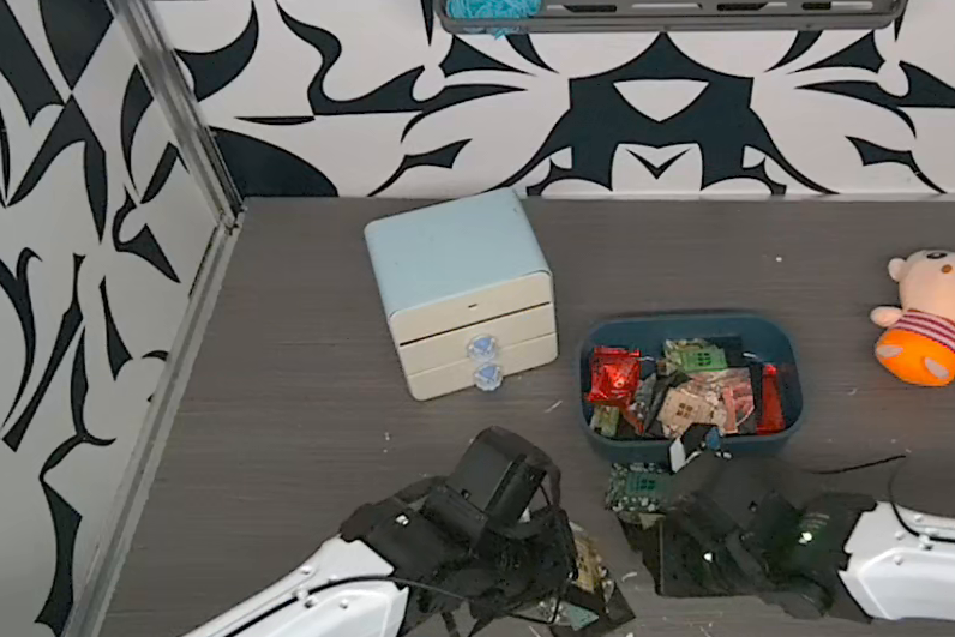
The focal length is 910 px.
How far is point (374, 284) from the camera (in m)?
0.942
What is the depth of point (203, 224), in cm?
124.7
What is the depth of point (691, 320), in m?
1.038
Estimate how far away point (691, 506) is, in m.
0.674
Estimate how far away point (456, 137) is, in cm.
118.8
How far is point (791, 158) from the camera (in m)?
1.224
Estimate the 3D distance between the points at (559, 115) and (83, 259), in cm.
56.3
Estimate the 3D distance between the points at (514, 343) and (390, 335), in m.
0.136
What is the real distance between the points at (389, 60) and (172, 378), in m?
0.470
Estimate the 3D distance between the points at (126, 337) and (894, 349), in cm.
86.4
